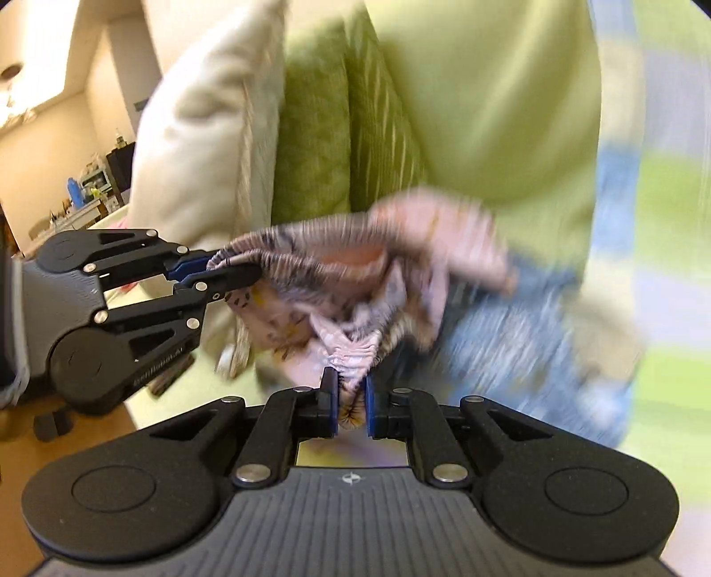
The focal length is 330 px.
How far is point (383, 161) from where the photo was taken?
493mm

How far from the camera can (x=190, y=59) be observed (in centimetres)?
28.6

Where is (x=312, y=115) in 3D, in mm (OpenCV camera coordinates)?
(-59, -251, 396)

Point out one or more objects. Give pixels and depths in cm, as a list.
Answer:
- blue cloth (510,337): 20.5 cm

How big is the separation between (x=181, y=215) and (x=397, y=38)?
0.43m

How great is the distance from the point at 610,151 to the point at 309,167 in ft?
1.33

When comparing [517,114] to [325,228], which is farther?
[517,114]

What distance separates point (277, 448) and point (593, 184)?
528mm

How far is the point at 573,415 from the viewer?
0.17 m

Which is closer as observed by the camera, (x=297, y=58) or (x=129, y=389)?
(x=129, y=389)

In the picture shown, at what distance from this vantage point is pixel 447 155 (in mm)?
510

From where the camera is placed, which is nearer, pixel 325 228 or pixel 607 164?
pixel 325 228

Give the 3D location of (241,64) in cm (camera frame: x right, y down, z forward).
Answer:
(-12.5, -25.9, 27.9)

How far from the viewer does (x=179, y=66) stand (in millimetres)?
298

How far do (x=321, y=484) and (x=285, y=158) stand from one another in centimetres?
44.0

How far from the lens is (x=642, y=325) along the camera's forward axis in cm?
24.6

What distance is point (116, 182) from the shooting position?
86.50 inches

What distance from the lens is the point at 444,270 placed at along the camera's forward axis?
0.734ft
